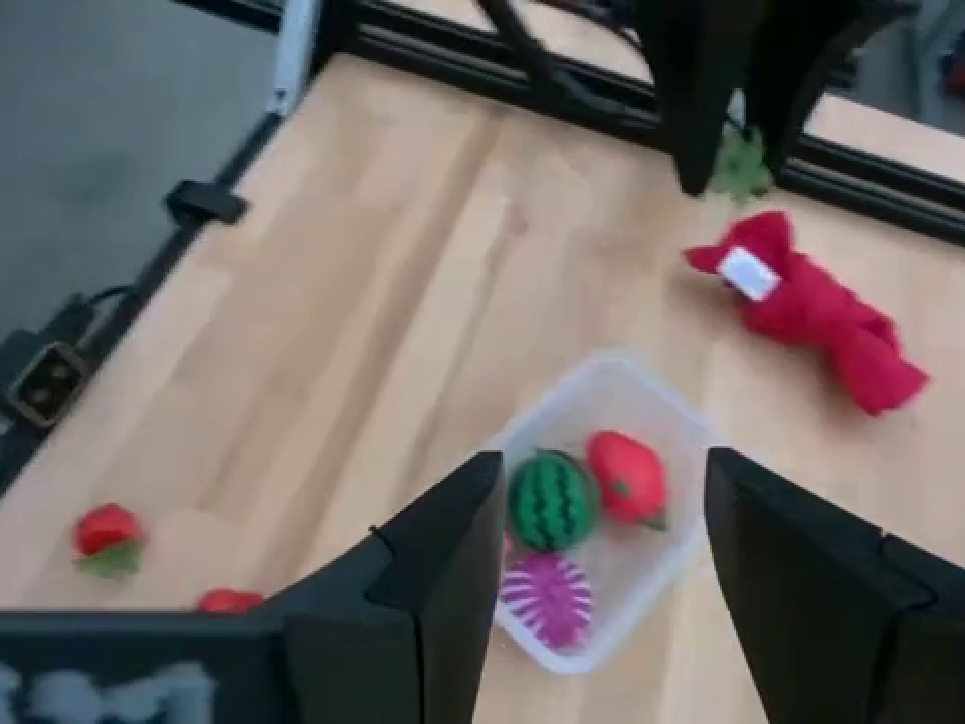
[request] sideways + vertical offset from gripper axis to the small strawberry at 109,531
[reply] 25.7 cm left, 16.2 cm down
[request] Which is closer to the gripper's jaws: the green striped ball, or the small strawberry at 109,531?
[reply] The green striped ball
